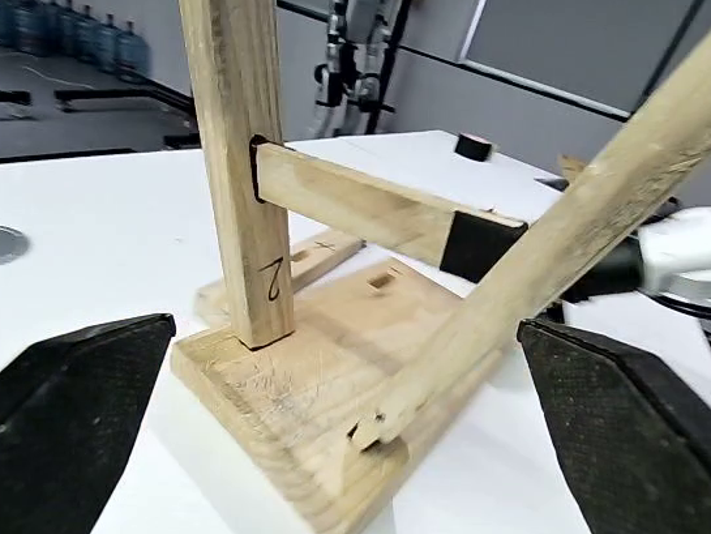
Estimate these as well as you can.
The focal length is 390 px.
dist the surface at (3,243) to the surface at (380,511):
32.6 centimetres
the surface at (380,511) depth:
19.8 centimetres
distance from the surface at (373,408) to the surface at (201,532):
9.3 centimetres
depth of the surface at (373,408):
19.2 centimetres
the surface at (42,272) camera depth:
28.4 centimetres
